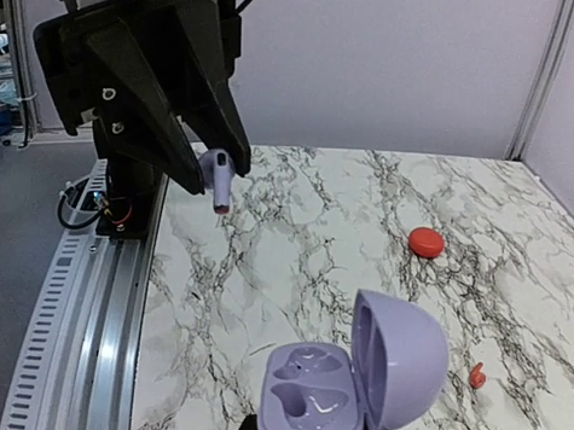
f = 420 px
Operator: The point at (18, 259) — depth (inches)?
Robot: 17.6 in.
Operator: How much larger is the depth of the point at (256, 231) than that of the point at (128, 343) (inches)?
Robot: 6.1 in.
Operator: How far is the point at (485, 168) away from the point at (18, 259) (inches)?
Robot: 31.4 in.
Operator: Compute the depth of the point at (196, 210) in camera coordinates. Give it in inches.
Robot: 21.8 in.
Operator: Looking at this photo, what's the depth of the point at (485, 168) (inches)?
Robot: 29.5 in.
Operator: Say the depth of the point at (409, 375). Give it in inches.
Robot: 2.5 in.
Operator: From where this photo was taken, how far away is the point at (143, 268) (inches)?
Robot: 18.2 in.
